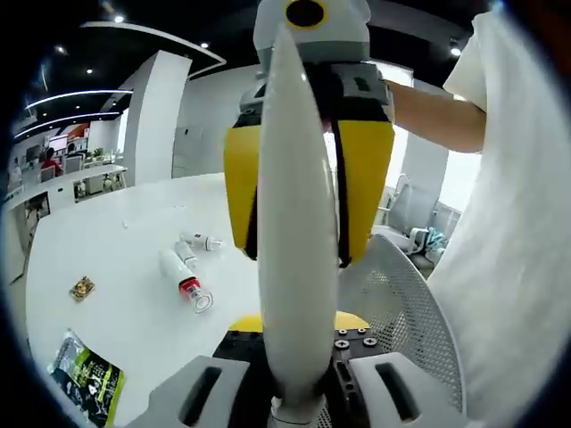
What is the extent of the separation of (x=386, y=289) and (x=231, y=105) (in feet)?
10.728

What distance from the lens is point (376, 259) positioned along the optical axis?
0.811ft

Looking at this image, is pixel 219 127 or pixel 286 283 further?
pixel 219 127

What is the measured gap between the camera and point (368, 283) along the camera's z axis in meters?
0.236

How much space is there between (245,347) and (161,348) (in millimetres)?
226

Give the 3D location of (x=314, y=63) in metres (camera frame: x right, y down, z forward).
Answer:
(0.012, -0.095, 0.080)

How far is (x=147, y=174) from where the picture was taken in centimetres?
201.8

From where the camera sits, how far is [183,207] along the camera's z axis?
0.655 meters

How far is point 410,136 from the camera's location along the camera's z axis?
6.380ft

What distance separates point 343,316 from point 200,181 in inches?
50.64

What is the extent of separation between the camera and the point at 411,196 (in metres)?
1.575

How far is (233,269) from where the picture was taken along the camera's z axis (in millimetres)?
379

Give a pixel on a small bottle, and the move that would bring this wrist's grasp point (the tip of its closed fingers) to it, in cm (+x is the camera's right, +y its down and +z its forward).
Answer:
(201, 241), offset (-22.3, -1.2, 29.1)

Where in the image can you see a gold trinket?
[82, 287]

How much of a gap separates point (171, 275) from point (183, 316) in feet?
0.253

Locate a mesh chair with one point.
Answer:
(407,239)

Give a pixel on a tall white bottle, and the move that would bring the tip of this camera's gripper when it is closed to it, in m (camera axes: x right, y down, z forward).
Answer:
[294, 178], offset (0.003, -0.062, -0.079)

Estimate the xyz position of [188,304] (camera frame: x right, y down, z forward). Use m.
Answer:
(-0.178, 0.133, 0.260)

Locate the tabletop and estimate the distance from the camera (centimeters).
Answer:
[133,232], 40.5 centimeters

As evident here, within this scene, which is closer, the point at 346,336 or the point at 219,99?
the point at 346,336

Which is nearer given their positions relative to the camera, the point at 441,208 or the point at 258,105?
the point at 258,105

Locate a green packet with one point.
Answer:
(85, 383)

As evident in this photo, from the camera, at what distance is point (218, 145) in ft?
8.953
